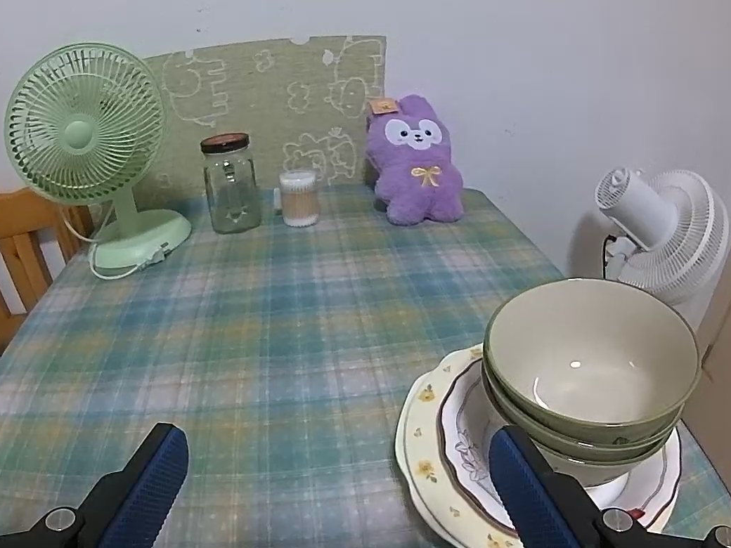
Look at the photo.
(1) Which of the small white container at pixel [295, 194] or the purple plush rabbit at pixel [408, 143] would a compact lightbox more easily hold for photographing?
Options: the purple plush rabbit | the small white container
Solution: the small white container
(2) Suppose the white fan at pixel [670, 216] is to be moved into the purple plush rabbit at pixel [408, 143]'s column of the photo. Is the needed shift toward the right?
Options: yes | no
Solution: no
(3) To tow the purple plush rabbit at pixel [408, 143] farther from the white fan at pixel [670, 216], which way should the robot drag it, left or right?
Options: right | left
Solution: left
